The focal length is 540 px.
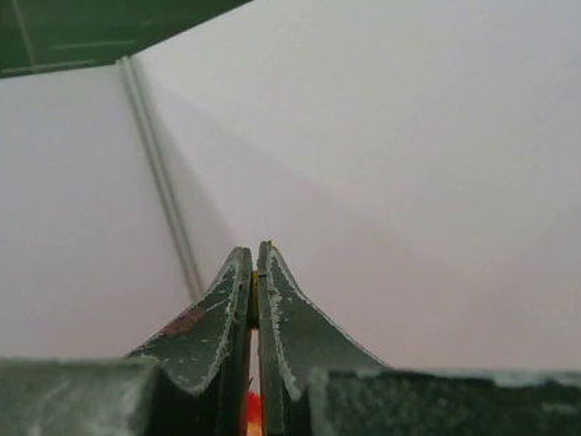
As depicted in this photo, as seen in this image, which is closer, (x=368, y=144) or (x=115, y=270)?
(x=368, y=144)

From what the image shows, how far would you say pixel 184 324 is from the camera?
0.301ft

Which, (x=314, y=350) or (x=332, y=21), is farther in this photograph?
(x=332, y=21)

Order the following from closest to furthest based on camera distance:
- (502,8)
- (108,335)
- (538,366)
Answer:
(502,8)
(538,366)
(108,335)

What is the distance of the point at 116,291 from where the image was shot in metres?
1.09

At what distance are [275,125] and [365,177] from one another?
0.19 meters

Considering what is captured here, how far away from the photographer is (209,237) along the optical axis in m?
1.18

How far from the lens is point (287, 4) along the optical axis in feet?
2.89

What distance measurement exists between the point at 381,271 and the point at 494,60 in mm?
396

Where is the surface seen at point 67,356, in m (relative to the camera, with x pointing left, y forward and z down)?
(0.413, 0.998, 0.255)

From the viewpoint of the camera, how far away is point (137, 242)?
3.733ft

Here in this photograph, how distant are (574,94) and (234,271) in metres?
0.70

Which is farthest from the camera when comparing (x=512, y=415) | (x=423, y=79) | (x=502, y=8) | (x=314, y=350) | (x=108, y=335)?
(x=108, y=335)

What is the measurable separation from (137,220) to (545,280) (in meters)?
0.78

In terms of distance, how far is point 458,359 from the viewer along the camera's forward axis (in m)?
0.92

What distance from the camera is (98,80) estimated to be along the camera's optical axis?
1102mm

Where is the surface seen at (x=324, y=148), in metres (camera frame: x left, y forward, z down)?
(-0.057, 0.931, -0.120)

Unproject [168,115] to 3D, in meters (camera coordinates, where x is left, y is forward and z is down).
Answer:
(0.260, 1.130, -0.218)

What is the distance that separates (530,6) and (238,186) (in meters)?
0.61

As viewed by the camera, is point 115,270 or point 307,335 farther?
point 115,270

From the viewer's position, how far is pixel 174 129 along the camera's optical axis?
44.61 inches

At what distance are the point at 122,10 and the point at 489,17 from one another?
2479 mm

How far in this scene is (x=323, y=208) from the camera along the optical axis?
3.201ft
